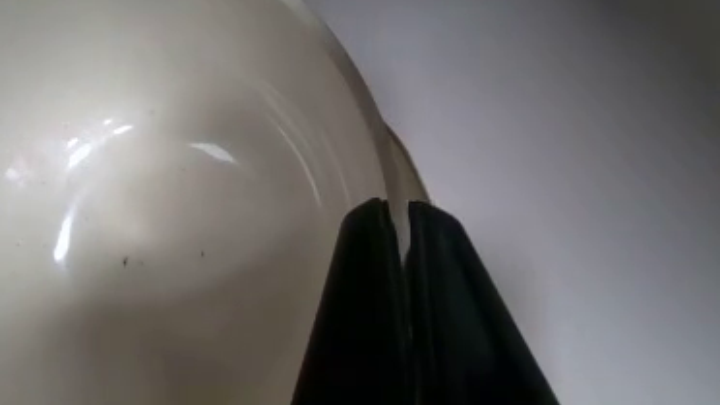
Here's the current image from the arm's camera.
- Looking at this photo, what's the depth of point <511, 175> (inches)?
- 8.3 in
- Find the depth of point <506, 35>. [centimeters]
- 21.8 cm
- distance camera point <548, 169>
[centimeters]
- 20.8 cm
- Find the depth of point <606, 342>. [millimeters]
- 193 mm
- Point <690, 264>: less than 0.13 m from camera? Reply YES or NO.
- NO
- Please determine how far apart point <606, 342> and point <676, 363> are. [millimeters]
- 20 mm
